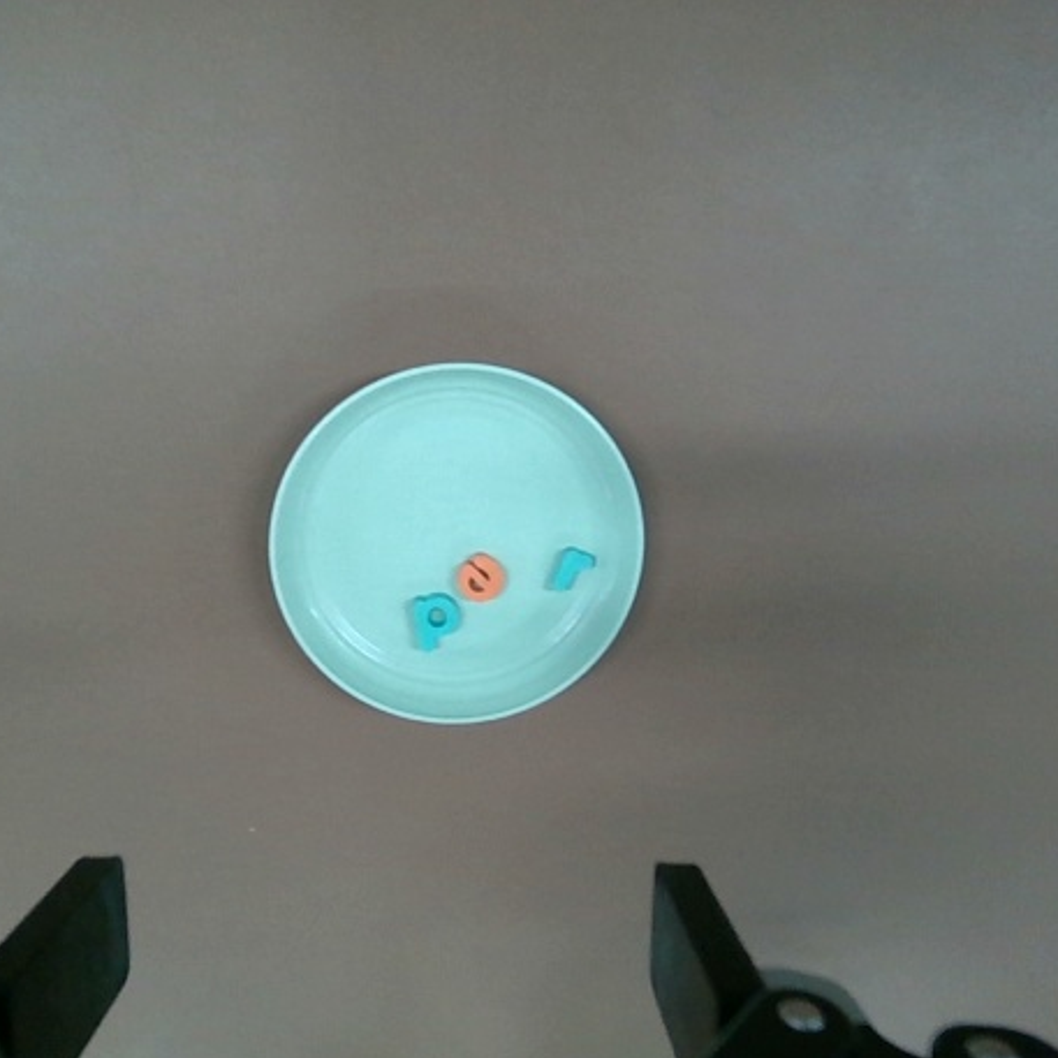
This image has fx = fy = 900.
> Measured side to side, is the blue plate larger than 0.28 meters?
No.
